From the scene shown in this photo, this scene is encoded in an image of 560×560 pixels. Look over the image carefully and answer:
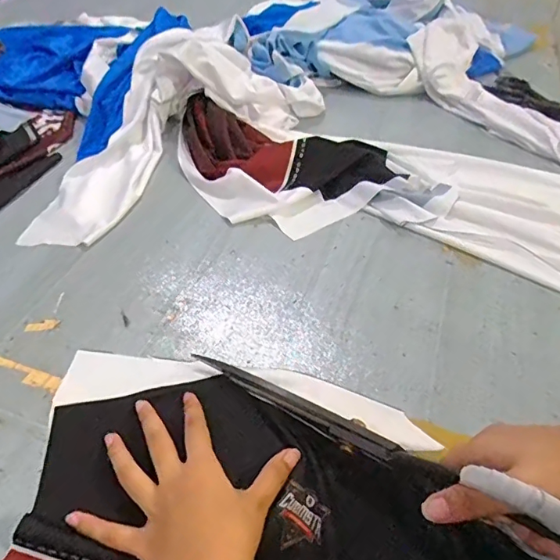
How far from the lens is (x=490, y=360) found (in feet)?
1.367

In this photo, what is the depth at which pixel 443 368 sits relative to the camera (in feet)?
1.343

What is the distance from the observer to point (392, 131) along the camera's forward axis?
0.775m

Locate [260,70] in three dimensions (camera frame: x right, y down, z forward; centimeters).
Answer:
(-3.0, -31.6, 71.1)

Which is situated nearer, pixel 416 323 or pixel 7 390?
pixel 7 390

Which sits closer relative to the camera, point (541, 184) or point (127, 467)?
point (127, 467)

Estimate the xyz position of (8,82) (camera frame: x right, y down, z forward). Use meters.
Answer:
(-0.440, -0.320, 0.765)

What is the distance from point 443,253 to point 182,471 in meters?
0.349

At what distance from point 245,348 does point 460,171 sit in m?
0.370

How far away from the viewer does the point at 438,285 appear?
0.482 m

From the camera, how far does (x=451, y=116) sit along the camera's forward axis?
73.7 cm

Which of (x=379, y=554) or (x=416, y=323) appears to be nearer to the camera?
(x=379, y=554)

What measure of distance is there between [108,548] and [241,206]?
1.216 feet

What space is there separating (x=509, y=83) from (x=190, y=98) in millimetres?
536

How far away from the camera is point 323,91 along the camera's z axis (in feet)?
2.618

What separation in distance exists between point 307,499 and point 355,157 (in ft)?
1.355

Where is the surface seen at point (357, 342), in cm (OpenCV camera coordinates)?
(7.1, 5.7, 43.0)

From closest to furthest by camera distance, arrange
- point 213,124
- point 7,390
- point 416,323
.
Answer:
point 7,390 → point 416,323 → point 213,124

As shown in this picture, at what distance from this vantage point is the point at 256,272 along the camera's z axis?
0.493 metres

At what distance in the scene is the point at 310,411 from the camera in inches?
13.97

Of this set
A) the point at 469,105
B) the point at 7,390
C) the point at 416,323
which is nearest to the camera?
the point at 7,390

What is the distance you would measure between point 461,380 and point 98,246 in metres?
0.391

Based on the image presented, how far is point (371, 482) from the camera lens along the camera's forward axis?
337 mm
